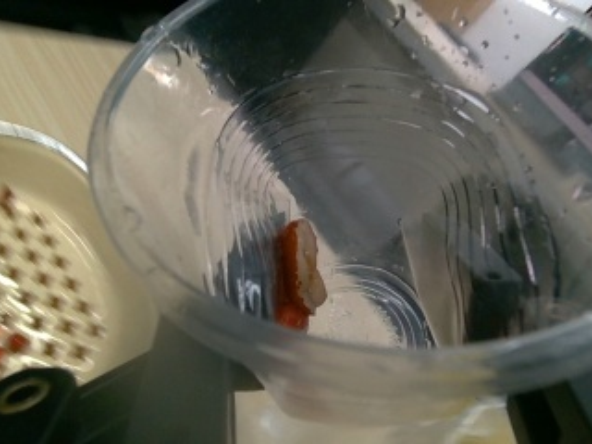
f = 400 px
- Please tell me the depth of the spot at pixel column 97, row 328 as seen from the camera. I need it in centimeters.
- 18.7 centimeters
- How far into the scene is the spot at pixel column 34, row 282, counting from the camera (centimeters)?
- 18.3 centimeters
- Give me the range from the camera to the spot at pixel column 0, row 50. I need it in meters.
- 0.389 meters
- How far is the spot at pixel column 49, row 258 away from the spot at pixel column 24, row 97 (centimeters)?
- 25.7 centimeters
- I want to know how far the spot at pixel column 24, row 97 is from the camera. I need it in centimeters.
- 37.4 centimeters
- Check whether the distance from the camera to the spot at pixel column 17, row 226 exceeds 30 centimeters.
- No
